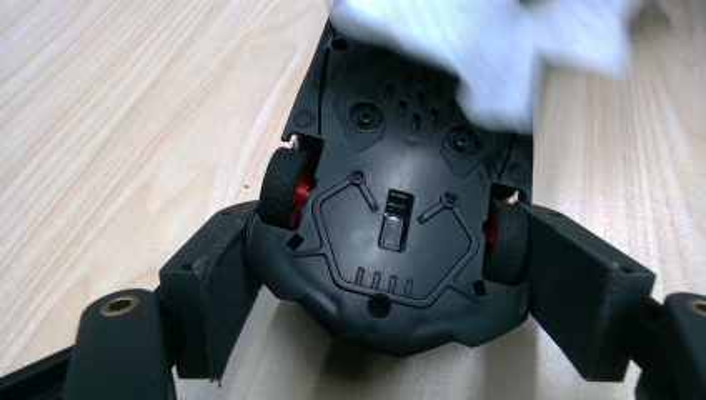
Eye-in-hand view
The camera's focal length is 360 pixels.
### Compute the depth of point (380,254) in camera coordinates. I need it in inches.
Looks like 3.0 in.

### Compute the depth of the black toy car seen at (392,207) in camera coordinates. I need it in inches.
Looks like 3.2 in.

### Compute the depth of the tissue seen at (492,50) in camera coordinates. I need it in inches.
Looks like 3.5 in.

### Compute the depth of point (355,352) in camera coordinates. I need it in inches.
Looks like 4.0 in.

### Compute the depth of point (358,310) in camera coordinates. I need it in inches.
Looks like 2.9 in.

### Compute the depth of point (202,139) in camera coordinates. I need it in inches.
Looks like 5.8 in.

